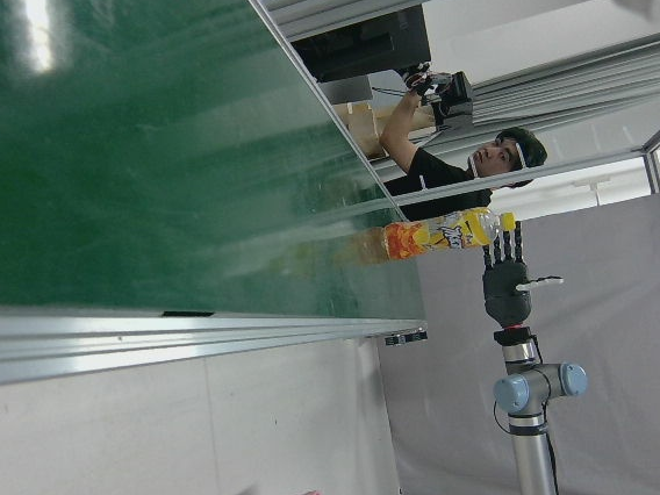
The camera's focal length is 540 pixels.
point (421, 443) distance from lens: 1.7 meters
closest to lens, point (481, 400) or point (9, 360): point (9, 360)
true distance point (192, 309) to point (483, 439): 1.6 meters
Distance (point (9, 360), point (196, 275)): 0.1 meters
